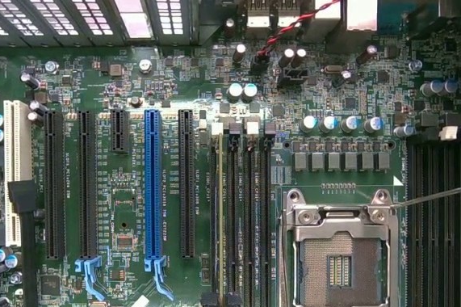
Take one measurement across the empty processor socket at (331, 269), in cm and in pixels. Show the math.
Physical size ≈ 7.3 cm
Edge pixels: (284, 269), (399, 269)
Size in pixels = 399 − 284 = 115 px
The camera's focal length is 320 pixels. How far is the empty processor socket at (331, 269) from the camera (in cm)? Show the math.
Distance from the camera = focal length × physical size / size in pixels = 320 × 7.3 / 115 = 20.3 cm
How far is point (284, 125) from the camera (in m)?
0.200
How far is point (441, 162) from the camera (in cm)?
19.9
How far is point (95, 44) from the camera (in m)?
0.198
